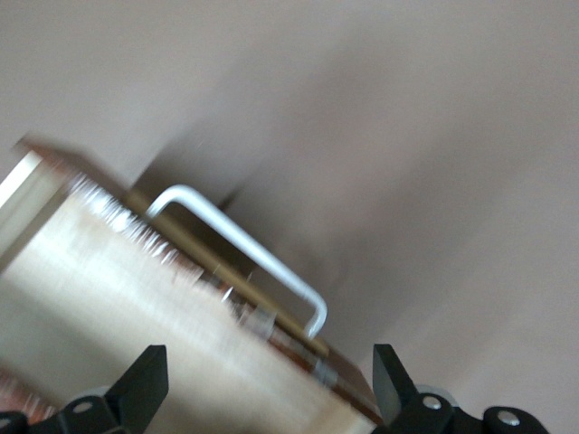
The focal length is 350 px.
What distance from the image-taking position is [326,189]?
1.417 ft

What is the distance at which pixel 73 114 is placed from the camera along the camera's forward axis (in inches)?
15.35

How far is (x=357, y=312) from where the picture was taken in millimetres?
458

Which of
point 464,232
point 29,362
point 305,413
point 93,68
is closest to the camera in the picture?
point 29,362

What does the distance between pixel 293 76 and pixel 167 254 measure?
10.57 inches

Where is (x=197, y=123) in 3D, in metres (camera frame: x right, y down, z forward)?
(-0.110, -0.113, 0.405)

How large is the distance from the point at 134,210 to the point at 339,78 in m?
0.285

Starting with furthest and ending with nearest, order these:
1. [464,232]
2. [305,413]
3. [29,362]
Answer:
1. [464,232]
2. [305,413]
3. [29,362]

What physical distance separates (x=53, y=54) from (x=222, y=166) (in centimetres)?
21.6

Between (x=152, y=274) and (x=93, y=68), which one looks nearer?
(x=152, y=274)

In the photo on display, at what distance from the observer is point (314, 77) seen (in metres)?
0.411

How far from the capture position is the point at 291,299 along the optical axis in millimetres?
447

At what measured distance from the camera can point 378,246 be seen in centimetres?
44.9

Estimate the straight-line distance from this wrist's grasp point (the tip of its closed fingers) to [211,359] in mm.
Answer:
179

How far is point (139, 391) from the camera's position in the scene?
0.124 meters

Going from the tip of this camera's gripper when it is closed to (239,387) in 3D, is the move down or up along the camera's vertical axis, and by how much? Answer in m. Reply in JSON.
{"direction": "down", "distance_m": 0.093}

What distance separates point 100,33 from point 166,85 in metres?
0.086

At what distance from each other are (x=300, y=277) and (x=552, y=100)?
1.278ft

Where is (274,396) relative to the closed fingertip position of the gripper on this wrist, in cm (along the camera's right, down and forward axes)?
(-0.7, 10.5, 16.8)

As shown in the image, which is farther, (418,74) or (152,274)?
(418,74)

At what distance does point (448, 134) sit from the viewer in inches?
17.16

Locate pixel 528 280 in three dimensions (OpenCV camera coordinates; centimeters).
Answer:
(32.3, 8.2, 47.5)

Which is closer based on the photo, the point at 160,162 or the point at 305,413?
the point at 305,413

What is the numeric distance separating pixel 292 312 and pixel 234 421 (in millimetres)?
152

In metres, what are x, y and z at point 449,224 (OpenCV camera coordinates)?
(0.203, 0.005, 0.453)

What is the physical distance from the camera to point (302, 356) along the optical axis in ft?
0.839

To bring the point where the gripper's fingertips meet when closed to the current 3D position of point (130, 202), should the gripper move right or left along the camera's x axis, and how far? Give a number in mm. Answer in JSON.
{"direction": "left", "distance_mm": 111}
